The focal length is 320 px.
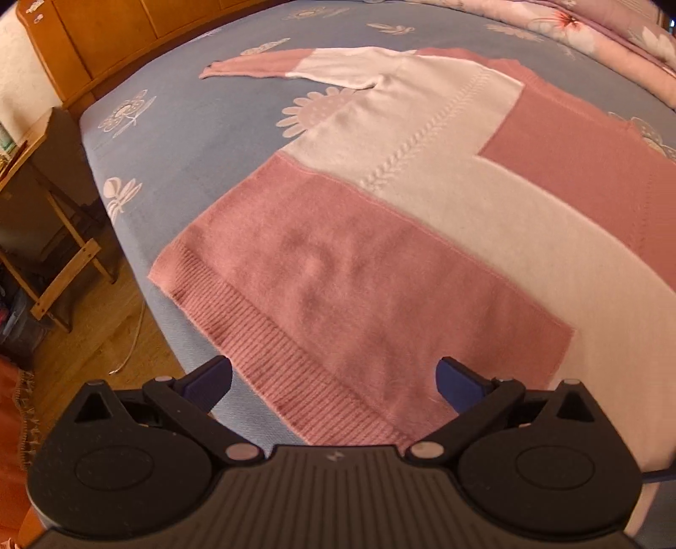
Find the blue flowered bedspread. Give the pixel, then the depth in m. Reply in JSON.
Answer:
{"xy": [203, 139], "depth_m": 0.348}

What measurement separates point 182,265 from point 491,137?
0.303 m

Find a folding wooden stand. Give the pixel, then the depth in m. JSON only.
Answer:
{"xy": [67, 277], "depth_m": 0.757}

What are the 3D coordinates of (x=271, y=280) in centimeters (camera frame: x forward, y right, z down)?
(21.8, -4.4, -0.4)

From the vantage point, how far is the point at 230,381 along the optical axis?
14.1 centimetres

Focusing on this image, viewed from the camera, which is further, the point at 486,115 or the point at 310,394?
the point at 486,115

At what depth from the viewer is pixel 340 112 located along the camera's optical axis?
11.76 inches

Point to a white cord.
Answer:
[134,343]

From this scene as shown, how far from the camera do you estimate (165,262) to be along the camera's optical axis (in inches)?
9.37

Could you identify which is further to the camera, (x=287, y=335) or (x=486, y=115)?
(x=486, y=115)

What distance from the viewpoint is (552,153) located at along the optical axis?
0.234m

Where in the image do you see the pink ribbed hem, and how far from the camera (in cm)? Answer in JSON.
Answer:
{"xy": [262, 333], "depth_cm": 19.8}

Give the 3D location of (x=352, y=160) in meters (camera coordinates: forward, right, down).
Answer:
(0.265, 0.015, -0.111)

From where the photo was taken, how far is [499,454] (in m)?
0.051

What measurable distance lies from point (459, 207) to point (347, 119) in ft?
0.513

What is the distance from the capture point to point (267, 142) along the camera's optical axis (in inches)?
12.27

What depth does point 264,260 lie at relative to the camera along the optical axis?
22.7cm

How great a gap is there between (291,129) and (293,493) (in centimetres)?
34.2

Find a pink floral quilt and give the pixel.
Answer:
(592, 30)

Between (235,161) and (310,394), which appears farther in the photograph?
(235,161)

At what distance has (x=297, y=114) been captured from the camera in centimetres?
33.1

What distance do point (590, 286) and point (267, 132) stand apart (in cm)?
34.8
